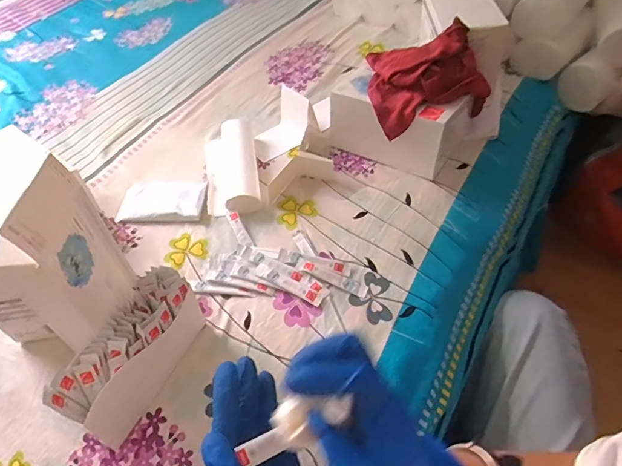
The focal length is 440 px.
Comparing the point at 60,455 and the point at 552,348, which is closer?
the point at 60,455

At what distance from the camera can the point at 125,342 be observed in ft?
1.383

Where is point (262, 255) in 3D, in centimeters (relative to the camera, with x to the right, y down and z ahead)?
(-6.5, 3.1, 58.6)

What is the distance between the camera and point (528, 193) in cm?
73.2

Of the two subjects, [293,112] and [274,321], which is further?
[293,112]

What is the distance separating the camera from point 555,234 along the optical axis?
1.211 meters

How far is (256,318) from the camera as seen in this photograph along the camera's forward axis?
21.37 inches

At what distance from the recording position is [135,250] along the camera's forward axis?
62.2cm

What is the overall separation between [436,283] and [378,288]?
79 mm

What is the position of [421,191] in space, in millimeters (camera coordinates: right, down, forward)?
(167, -63, 668)

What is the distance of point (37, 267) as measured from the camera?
1.262ft

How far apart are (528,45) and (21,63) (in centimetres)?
108.3

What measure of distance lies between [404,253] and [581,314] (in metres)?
0.773

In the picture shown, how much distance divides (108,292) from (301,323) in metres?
0.229

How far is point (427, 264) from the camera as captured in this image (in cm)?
59.1

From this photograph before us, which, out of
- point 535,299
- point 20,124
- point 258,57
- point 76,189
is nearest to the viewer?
point 76,189

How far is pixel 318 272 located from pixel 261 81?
50.9 cm

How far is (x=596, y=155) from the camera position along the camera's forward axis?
1.146 m

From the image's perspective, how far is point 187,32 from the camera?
1062 mm

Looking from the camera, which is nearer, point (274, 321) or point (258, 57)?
point (274, 321)

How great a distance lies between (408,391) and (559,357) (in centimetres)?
22.2

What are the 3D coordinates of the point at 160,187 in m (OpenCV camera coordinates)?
(-0.244, -0.074, 0.712)

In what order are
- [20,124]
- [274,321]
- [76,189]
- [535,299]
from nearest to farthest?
[76,189] → [274,321] → [535,299] → [20,124]
